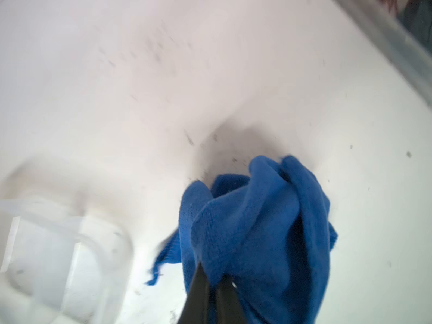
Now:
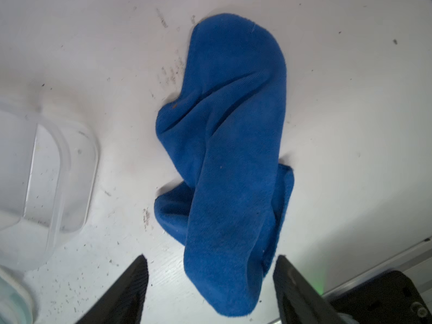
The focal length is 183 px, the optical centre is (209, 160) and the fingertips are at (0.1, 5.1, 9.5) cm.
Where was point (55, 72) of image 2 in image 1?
[99, 181]
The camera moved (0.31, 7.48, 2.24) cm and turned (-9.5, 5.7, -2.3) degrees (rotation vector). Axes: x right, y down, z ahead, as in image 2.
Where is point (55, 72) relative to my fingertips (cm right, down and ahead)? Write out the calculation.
Match in image 1: (99, 181)
Lens distortion: small, but non-square pixels can throw off triangulation
Depth: about 21.2 cm
Right of the camera: about -17.9 cm
Down from the camera: about -9.5 cm
Offset = (right, down, depth) - fingertips = (-17.9, -9.5, 21.2) - (0.1, 5.1, 9.5) = (-18.0, -14.6, 11.7) cm
Would the fingertips close on that exact spot? no
